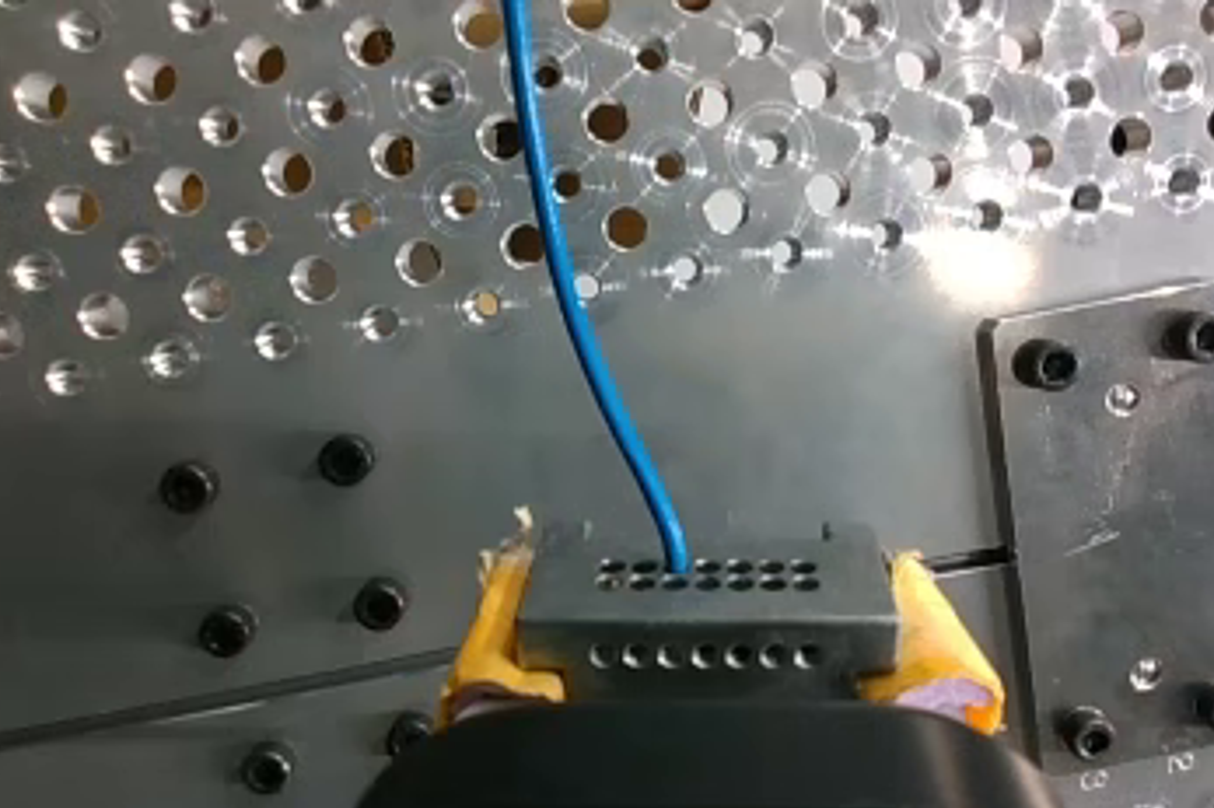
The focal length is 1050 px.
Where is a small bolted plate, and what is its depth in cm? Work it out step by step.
Location: (1121, 445)
Endpoints: (1104, 301), (1163, 752)
Size in pixels = sqrt((1163 - 1104)**2 + (752 - 301)**2) = 455 px
Real size ~ 9.9 cm
Depth = focal length * real size / size in pixels = 1050 * 9.9 / 455 = 22.8 cm
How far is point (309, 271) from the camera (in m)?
0.20
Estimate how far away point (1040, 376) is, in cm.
20.6
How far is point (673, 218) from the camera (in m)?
0.20
